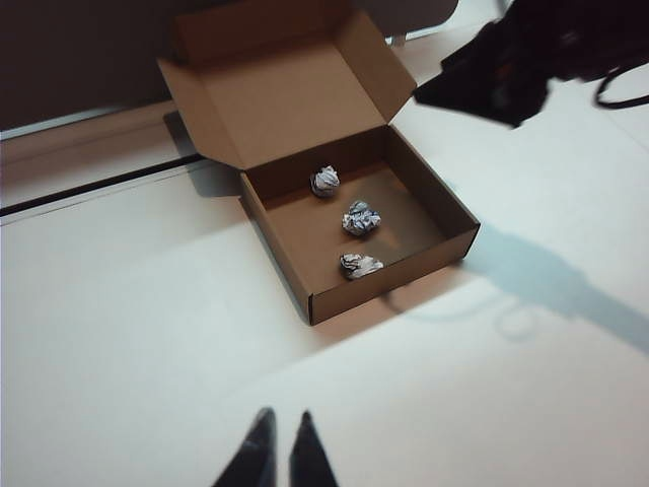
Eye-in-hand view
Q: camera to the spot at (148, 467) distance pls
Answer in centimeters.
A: around 40.7 centimeters
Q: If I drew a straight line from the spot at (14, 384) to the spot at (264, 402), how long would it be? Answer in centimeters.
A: around 24.3 centimeters
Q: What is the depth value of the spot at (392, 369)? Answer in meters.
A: around 0.463 meters
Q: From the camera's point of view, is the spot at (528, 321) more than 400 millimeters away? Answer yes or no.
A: yes
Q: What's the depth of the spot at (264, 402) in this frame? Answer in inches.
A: around 17.4 inches
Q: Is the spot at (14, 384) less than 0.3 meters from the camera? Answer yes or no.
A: no
